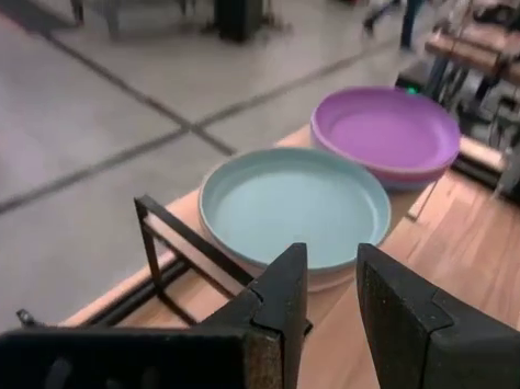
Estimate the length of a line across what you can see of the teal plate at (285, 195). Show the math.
Physical size ≈ 18.5 cm
Edges: (200, 200), (390, 217)
Apparent size = √((390 − 200)² + (217 − 200)²) = 191 px
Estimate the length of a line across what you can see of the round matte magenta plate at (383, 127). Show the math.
Physical size ≈ 19.5 cm
Edges: (316, 110), (458, 148)
Apparent size = √((458 − 316)² + (148 − 110)²) = 147 px
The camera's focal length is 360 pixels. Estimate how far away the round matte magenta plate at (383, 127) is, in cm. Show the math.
Distance from the camera = focal length × physical size / apparent size = 360 × 19.5 / 147 = 47.8 cm
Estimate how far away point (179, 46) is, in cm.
324.7
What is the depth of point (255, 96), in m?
2.750
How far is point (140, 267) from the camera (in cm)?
145.2
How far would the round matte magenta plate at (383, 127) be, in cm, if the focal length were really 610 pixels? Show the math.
Distance from the camera = focal length × physical size / apparent size = 610 × 19.5 / 147 = 80.9 cm
